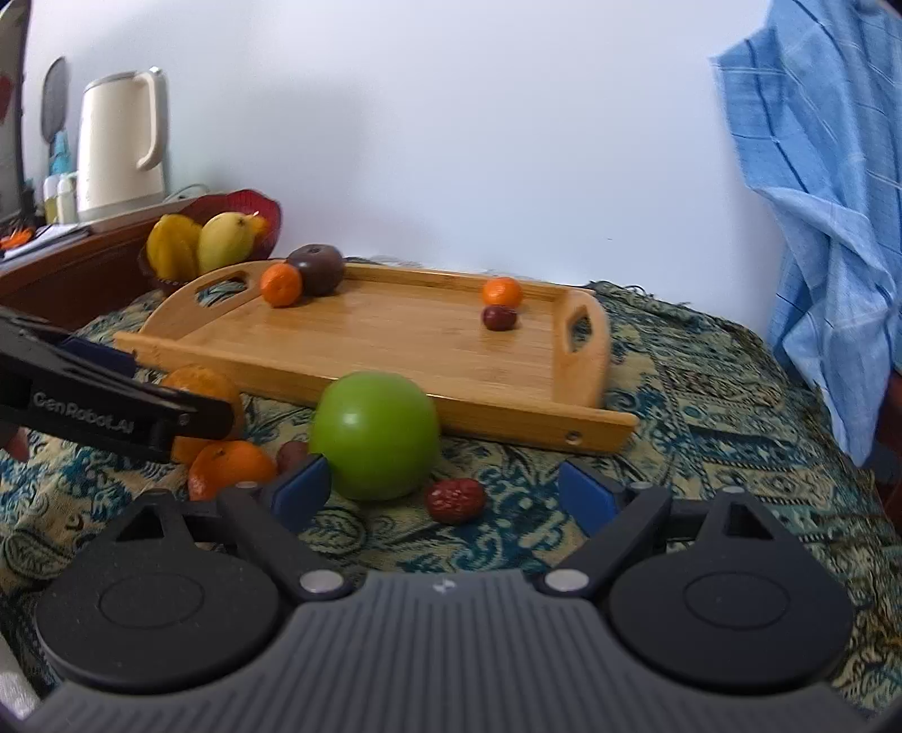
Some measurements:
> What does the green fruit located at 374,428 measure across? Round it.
Approx. 2 inches.
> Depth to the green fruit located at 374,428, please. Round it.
Approx. 6 inches.
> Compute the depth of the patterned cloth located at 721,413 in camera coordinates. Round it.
Approx. 10 inches.
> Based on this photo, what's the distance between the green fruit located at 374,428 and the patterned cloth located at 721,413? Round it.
Approx. 10 inches.
